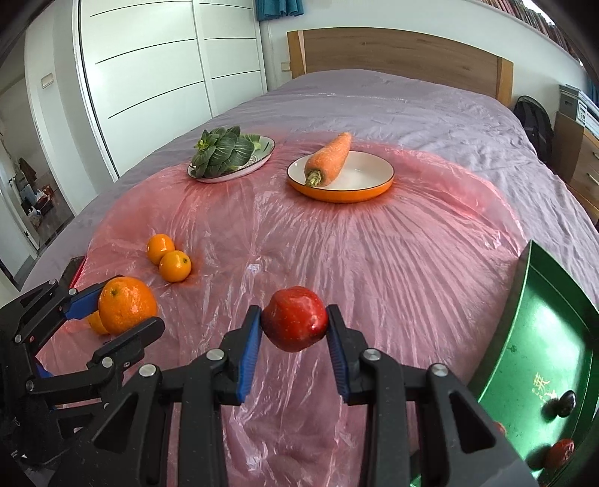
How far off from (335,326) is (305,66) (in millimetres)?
1765

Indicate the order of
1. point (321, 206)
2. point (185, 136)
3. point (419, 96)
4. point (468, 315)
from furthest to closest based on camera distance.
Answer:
point (419, 96)
point (185, 136)
point (321, 206)
point (468, 315)

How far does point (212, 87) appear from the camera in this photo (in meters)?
1.071

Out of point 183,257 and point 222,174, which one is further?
point 222,174

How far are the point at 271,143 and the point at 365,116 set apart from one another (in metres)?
0.348

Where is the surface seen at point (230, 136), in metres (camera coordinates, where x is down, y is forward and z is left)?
(-0.214, 0.383, 0.115)

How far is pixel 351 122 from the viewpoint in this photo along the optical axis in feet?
1.754

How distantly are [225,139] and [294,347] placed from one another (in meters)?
0.395

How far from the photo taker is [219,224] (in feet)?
0.951

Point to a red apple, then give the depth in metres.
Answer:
(295,318), 0.100 metres

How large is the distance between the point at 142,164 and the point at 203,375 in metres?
0.703

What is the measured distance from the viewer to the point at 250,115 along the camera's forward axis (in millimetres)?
695

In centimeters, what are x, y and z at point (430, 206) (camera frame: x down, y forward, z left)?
(-6.0, 26.8, -18.6)

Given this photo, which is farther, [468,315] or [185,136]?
[185,136]

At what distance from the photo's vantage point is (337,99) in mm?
780

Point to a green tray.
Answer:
[538, 318]

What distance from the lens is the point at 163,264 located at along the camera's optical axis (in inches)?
9.21

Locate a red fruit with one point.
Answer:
(559,451)

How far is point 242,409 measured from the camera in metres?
0.135

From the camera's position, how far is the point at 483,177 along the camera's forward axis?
0.328 metres

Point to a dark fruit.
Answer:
[565, 403]
